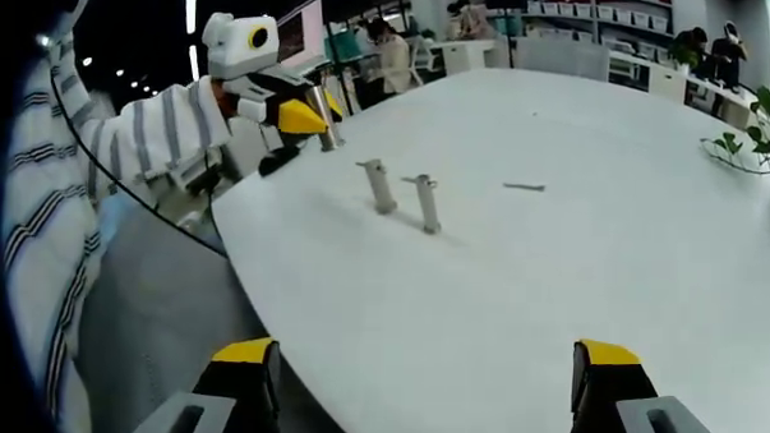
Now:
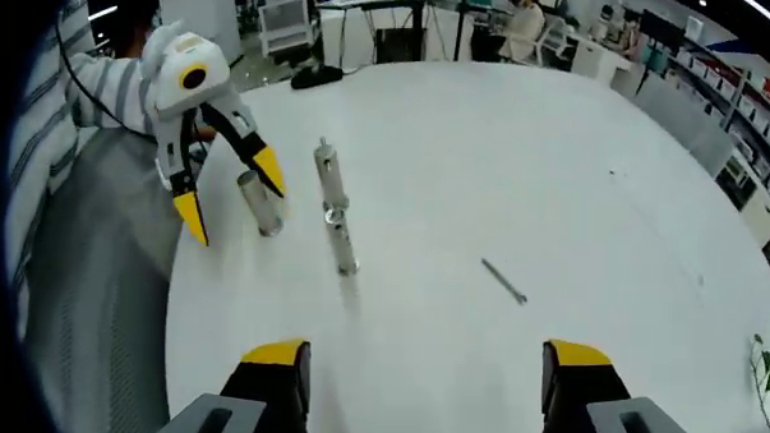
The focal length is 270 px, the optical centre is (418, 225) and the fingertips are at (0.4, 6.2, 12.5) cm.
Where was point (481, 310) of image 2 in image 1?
[529, 204]
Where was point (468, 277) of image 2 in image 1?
[506, 196]
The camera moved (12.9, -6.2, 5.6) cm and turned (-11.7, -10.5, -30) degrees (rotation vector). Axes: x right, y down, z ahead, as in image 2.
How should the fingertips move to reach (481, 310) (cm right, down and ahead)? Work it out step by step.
In image 1: (529, 204)
Lens distortion: small
Corrected for the turn = (529, 204) rotated by (11.7, 10.5, 30) degrees = (602, 225)
Disparity in x = 602 - 481 = 121 px
Pixels from centre = 602 - 418 = 184 px
Depth = (focal length · move right - pixels from centre · move ahead) / disparity = (270 · 12.9 - 184 · 5.6) / 121 = (3483 - 1030.4) / 121 = 2452.6 / 121 = 20.3 cm
Right of the camera ≈ 5.0 cm
Down from the camera ≈ 6.8 cm
Offset = (right, down, depth) - fingertips = (5.0, 6.8, 20.3) - (0.4, 6.2, 12.5) = (4.6, 0.6, 7.8) cm
Would closing now pinch that exact spot? no
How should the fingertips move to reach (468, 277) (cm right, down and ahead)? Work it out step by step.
In image 1: (506, 196)
Lens distortion: small
Corrected for the turn = (506, 196) rotated by (11.7, 10.5, 30) degrees = (584, 204)
Disparity in x = 584 - 468 = 116 px
Pixels from centre = 584 - 418 = 166 px
Depth = (focal length · move right - pixels from centre · move ahead) / disparity = (270 · 12.9 - 166 · 5.6) / 116 = (3483 - 929.6) / 116 = 2553.4 / 116 = 22.0 cm
Right of the camera ≈ 4.1 cm
Down from the camera ≈ 4.4 cm
Offset = (right, down, depth) - fingertips = (4.1, 4.4, 22.0) - (0.4, 6.2, 12.5) = (3.7, -1.8, 9.5) cm
Would closing now pinch that exact spot? no
